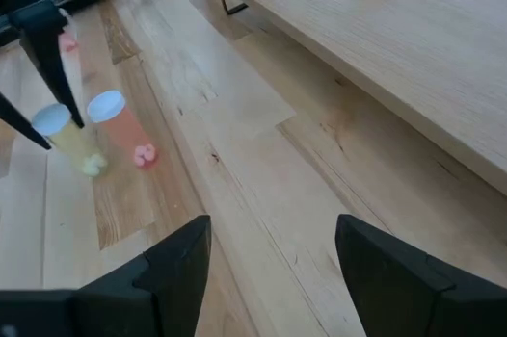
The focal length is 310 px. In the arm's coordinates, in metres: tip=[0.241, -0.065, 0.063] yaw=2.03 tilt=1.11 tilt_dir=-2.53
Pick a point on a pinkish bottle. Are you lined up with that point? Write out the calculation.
Pinkish bottle: pixel (118, 121)
Where the gripper would land if it went straight down: (307, 299)
Offset right in the picture ≈ -0.115 m
Offset up in the picture ≈ 0.120 m
Picture right, in the arm's axes = (cos(yaw), sin(yaw)) = (cos(2.03), sin(2.03)) = (-0.443, 0.896)
Picture up, in the arm's axes = (-sin(yaw), cos(yaw)) = (-0.896, -0.443)
Move = offset right × picture right + offset up × picture up = -0.115 × (-0.443, 0.896) + 0.120 × (-0.896, -0.443) = (-0.057, -0.156) m
New position = tip + move = (0.241, -0.065) + (-0.057, -0.156) = (0.184, -0.221) m
Distance to move = √((-0.057)² + (-0.156)²) = 0.166 m
Lined up (within 0.02 m)? 0.166 ≥ 0.02, so no
